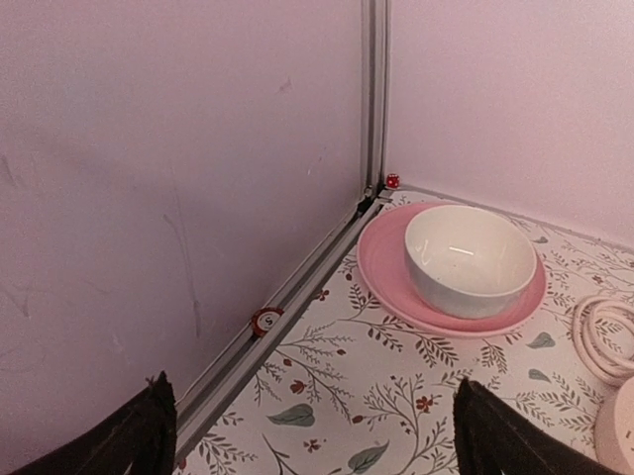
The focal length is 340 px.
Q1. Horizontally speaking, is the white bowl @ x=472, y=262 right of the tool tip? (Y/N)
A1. Y.

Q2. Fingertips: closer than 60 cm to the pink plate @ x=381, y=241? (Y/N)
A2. Y.

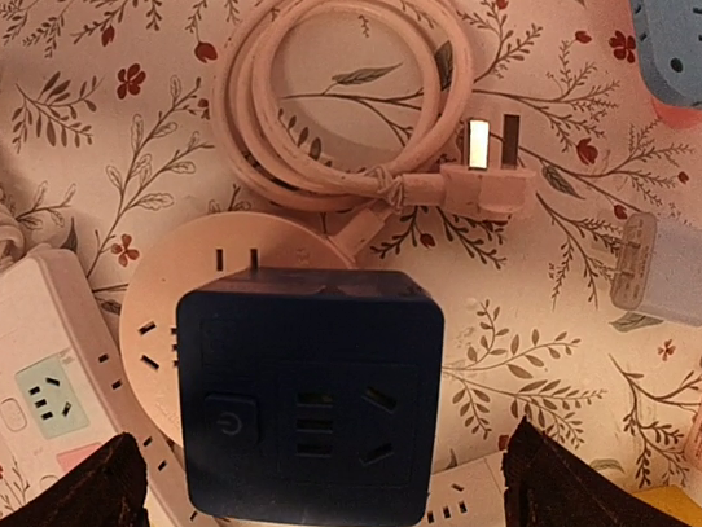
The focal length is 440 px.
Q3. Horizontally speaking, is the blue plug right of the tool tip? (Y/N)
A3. Y.

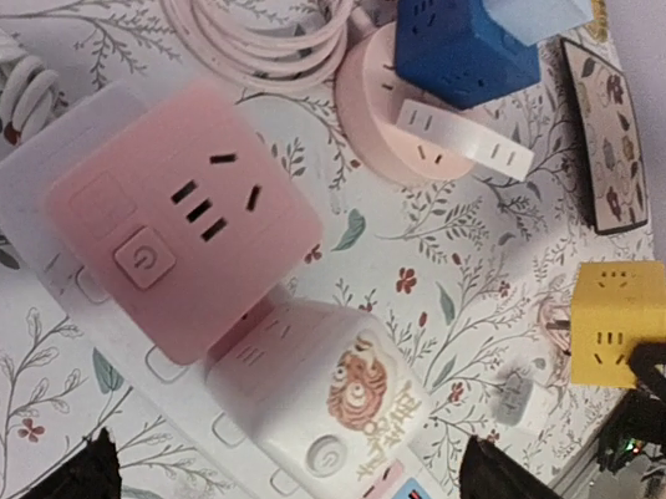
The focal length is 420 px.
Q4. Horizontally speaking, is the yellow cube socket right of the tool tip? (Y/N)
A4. Y.

